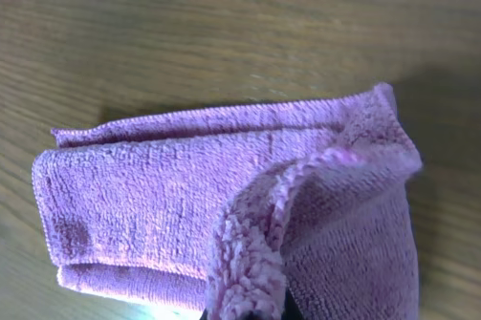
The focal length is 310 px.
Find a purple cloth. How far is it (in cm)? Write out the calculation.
Position in the image: (212, 205)
Edge pixels: (40, 211), (407, 214)
Size in pixels = √((407 - 40)² + (214 - 211)²) = 367 px
Physical size ≈ 20.6 cm
Distance = focal length × physical size / size in pixels = 310 × 20.6 / 367 = 17.4 cm
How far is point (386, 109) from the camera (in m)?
0.139
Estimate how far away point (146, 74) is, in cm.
19.6
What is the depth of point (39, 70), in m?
0.228
